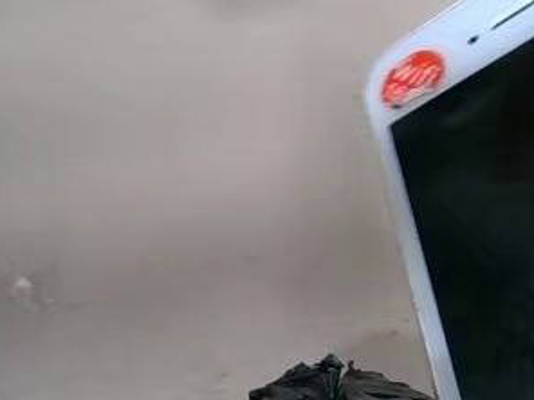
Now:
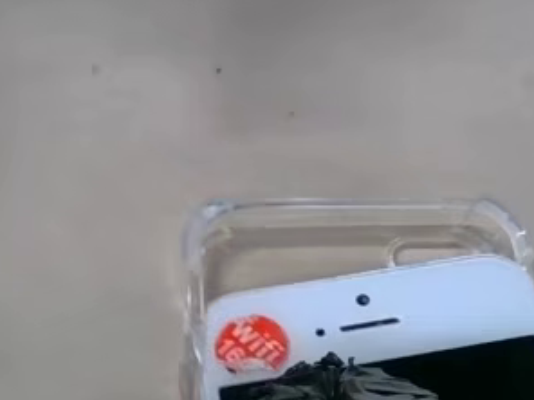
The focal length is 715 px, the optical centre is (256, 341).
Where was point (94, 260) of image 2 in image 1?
[374, 24]
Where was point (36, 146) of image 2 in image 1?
out of view
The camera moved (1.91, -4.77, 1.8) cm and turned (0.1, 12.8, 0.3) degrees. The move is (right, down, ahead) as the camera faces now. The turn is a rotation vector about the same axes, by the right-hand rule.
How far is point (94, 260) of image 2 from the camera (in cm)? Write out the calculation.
Match in image 1: (374, 24)
Lens distortion: small
Corrected for the turn = (374, 24) rotated by (-0.1, -12.8, -0.3) degrees = (211, 29)
Disparity in y = 29 - 260 = -231 px
Pixels from centre = 29 - 341 = -312 px
Depth = (focal length * move down - pixels from centre * move ahead) / disparity = (715 * (-4.77) - (-312) * 1.8) / (-231) = (-3410.55 - (-561.6)) / (-231) = -2848.95 / (-231) = 12.3 cm
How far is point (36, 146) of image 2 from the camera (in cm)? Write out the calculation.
Match in image 1: out of view, so can't triangulate
Depth by eye ~ 13.0 cm
